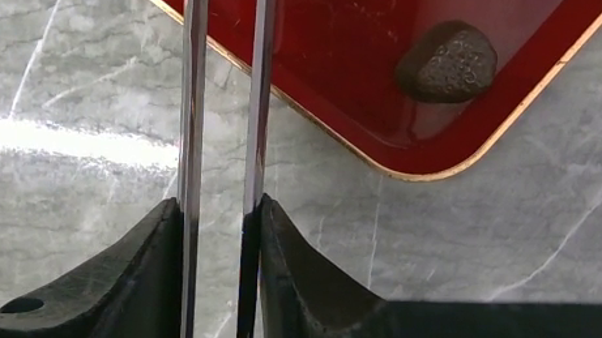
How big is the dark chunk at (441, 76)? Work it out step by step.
Actual size ~ 3.2 cm
Endpoints: (418, 100), (483, 34)
Apparent size = sqrt((483 - 418)**2 + (100 - 34)**2) = 93 px
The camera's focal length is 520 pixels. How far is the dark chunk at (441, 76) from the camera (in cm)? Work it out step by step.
Distance from the camera = focal length * actual size / apparent size = 520 * 3.2 / 93 = 17.9 cm
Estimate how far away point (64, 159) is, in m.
0.22
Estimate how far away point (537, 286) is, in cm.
21.4
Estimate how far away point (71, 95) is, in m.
0.22
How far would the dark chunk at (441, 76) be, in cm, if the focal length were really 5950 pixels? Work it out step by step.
Distance from the camera = focal length * actual size / apparent size = 5950 * 3.2 / 93 = 204.7 cm
